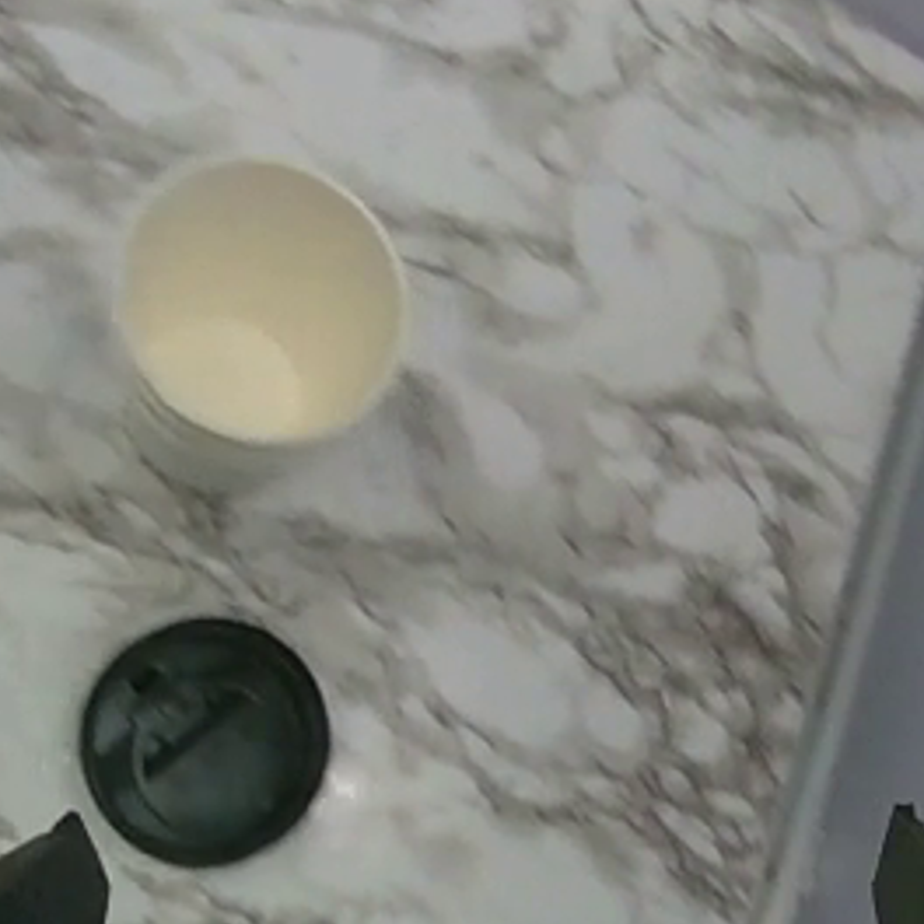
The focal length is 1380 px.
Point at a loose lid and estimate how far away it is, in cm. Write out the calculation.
Position in the image: (204, 740)
Edge pixels: (116, 830), (292, 654)
Size in pixels = √((292 − 116)² + (830 − 654)²) = 249 px
Actual size ≈ 9.1 cm
Distance from the camera = focal length × actual size ÷ size in pixels = 1380 × 9.1 ÷ 249 = 50.4 cm
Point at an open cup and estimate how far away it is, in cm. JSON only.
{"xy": [260, 309], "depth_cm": 42.9}
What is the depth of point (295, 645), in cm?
54.4
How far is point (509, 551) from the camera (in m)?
0.581
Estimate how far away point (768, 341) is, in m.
0.638
